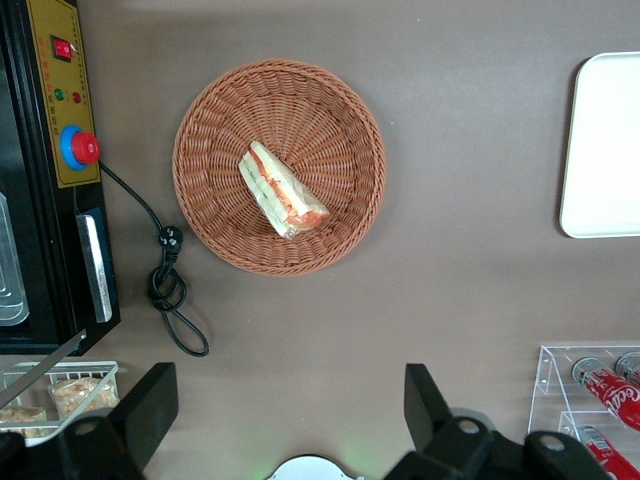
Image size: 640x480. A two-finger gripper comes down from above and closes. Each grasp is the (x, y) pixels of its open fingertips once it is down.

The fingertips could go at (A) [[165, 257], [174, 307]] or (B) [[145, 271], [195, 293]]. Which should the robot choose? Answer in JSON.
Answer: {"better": "B", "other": "finger_hits_object"}

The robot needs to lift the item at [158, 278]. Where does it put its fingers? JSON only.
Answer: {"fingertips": [[147, 265], [182, 268]]}

